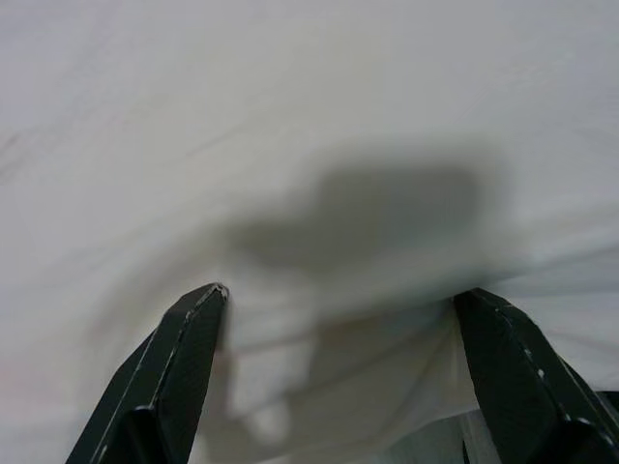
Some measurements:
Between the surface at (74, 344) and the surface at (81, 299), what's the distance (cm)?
~1.4 centimetres

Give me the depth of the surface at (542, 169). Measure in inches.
~3.7 inches

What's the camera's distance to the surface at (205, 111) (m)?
~0.115 metres

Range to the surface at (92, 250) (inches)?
~4.6 inches

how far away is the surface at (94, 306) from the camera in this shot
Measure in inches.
~4.5 inches

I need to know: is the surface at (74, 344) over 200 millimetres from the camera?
no

